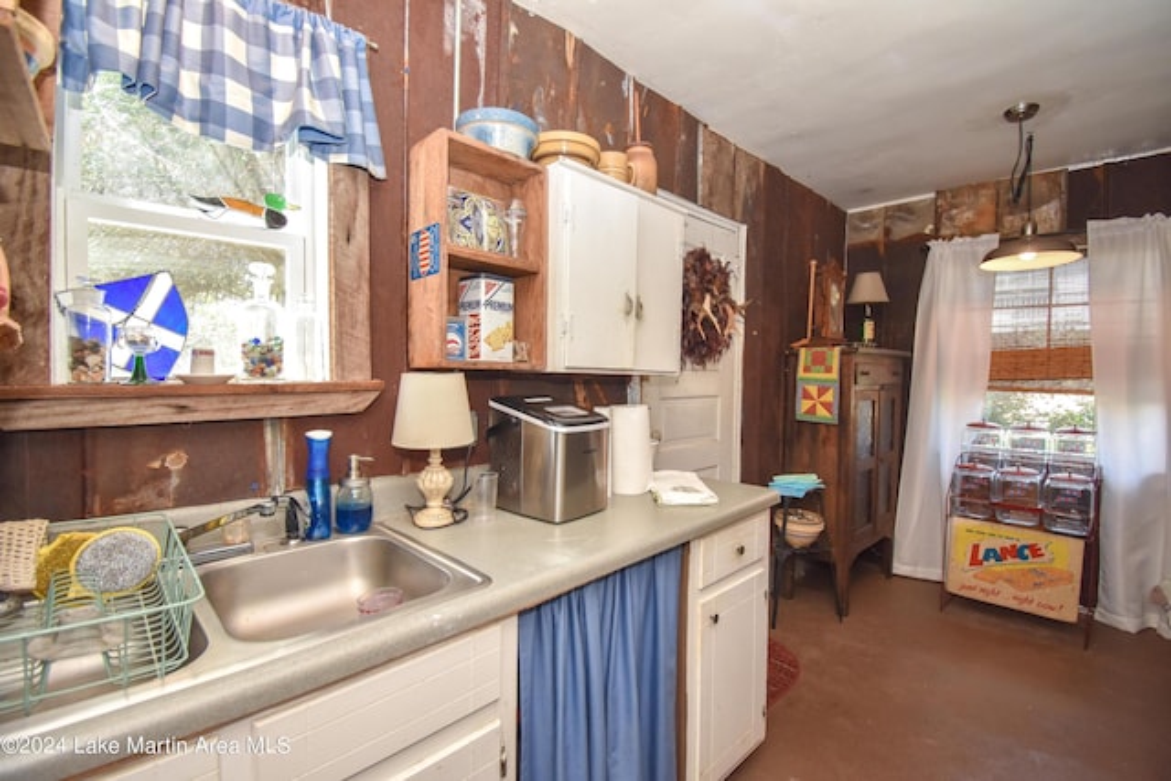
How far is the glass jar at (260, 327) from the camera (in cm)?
133.0
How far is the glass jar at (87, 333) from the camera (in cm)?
108.6
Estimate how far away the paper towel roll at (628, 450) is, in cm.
173.9
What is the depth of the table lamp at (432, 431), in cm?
132.4
